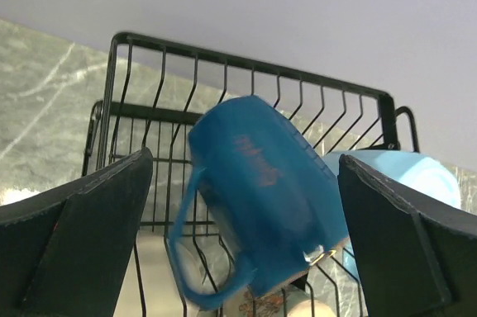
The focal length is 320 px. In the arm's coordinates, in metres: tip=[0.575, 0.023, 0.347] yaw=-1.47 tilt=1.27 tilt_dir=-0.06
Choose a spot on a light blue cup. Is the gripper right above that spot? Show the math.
Light blue cup: at (416, 170)
Where the gripper would land: (136, 207)
Gap right in the picture ~ 0.139 m
Gap up in the picture ~ 0.012 m
Picture right, in the arm's axes = (cos(yaw), sin(yaw)) = (cos(-1.47), sin(-1.47)) = (0.101, -0.995)
Picture up, in the arm's axes = (-sin(yaw), cos(yaw)) = (0.995, 0.101)
Move = gap right * picture right + gap up * picture up = 0.139 * (0.101, -0.995) + 0.012 * (0.995, 0.101) = (0.026, -0.137) m
Target = tip + move = (0.575, 0.023) + (0.026, -0.137) = (0.601, -0.114) m
Length of the move = sqrt(0.026**2 + (-0.137)**2) = 0.139 m
Lined up (within 0.02 m)? 0.139 >= 0.02, so no
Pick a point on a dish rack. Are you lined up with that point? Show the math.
Dish rack: at (129, 116)
Where the gripper would land: (136, 207)
Gap right in the picture ~ -0.029 m
Gap up in the picture ~ 0.111 m
Picture right, in the arm's axes = (cos(yaw), sin(yaw)) = (cos(-1.47), sin(-1.47)) = (0.101, -0.995)
Picture up, in the arm's axes = (-sin(yaw), cos(yaw)) = (0.995, 0.101)
Move = gap right * picture right + gap up * picture up = -0.029 * (0.101, -0.995) + 0.111 * (0.995, 0.101) = (0.108, 0.040) m
Target = tip + move = (0.575, 0.023) + (0.108, 0.040) = (0.683, 0.063) m
Length of the move = sqrt(0.108**2 + 0.040**2) = 0.115 m
Lined up (within 0.02 m)? 0.115 >= 0.02, so no
